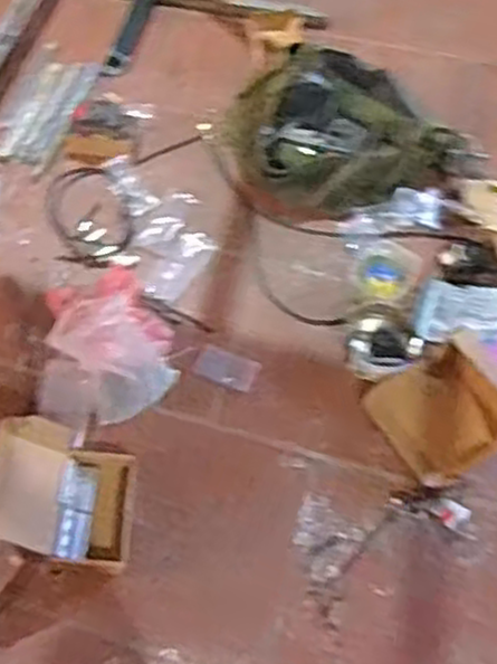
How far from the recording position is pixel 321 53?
191.5 cm

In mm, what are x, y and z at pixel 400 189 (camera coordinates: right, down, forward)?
(336, -321, 1903)

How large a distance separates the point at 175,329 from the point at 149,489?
1.163 feet

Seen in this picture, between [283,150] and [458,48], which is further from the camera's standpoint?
[458,48]

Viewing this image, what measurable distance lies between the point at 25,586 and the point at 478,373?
0.897m

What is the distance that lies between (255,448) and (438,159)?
79.1cm

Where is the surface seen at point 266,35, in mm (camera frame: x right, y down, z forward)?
(51, -776, 2139)

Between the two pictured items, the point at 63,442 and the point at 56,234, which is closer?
the point at 63,442

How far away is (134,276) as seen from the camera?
1.727 meters

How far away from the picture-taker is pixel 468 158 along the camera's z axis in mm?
1933

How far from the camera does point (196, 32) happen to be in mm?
2158

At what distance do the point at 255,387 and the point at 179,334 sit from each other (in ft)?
0.695

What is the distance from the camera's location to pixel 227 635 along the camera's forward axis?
1.446 m

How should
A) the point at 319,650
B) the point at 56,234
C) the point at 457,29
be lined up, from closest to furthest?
the point at 319,650 → the point at 56,234 → the point at 457,29

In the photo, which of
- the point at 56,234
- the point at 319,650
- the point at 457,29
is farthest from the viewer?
the point at 457,29

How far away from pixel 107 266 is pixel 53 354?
0.300m

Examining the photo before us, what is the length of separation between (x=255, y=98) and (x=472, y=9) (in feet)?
2.473

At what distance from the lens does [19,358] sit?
1608mm

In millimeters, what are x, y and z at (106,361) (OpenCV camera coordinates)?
(-258, 52, 1533)

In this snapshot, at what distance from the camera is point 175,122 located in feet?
6.533

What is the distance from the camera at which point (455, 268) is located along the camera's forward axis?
1.800m

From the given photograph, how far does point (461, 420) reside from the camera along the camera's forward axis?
1659mm

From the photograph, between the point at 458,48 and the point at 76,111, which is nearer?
the point at 76,111
